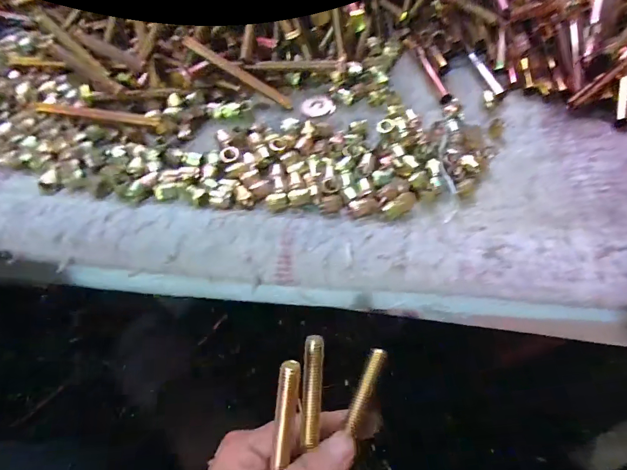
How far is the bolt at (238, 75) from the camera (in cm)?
31.4
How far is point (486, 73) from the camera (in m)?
0.332
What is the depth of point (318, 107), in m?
0.320
